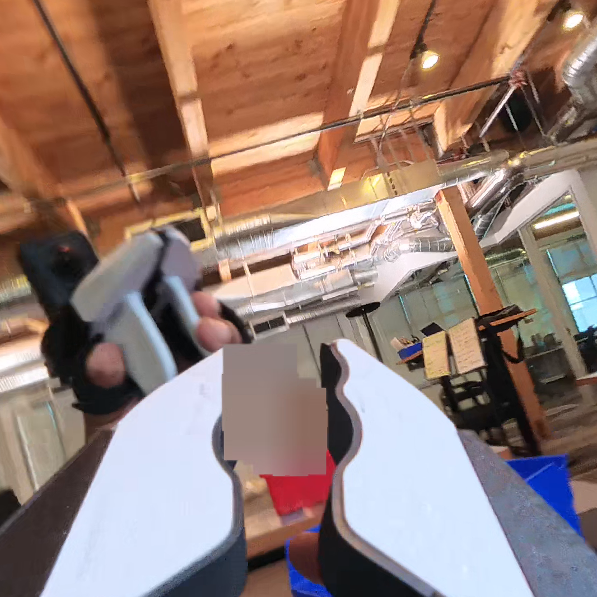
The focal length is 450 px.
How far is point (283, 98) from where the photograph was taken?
4.006 metres

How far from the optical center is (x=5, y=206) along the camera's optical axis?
383.6cm

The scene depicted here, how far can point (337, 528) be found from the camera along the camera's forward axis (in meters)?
0.067

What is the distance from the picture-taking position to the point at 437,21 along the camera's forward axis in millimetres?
3882

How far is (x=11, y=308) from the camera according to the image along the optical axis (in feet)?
12.526

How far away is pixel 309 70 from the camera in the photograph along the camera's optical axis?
12.600 feet

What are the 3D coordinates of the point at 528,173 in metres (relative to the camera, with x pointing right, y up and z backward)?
(2.145, 1.073, -4.575)

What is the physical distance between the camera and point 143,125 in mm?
3692

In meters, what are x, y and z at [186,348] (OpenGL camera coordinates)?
(-0.056, -0.028, -0.221)

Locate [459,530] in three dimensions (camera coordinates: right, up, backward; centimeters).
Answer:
(2.6, -3.8, -6.7)

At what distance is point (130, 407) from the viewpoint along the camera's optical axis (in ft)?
0.732

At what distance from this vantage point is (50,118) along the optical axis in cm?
333.6
